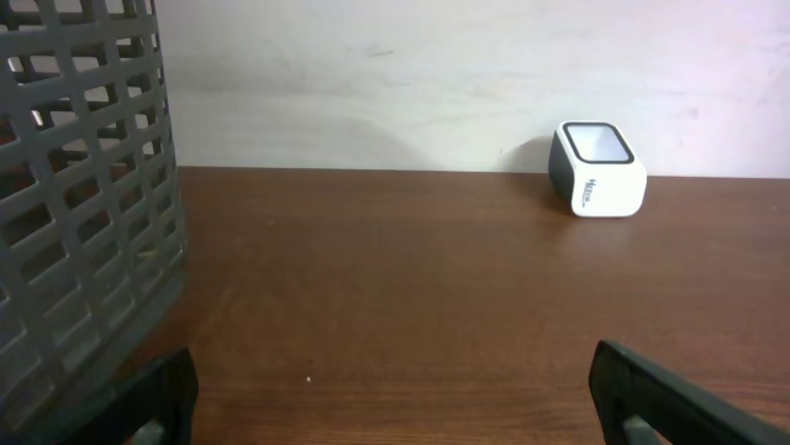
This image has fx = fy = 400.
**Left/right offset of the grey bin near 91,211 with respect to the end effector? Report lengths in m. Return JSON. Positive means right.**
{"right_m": -0.178}

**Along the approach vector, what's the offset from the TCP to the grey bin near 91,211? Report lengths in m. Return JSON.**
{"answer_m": 0.140}

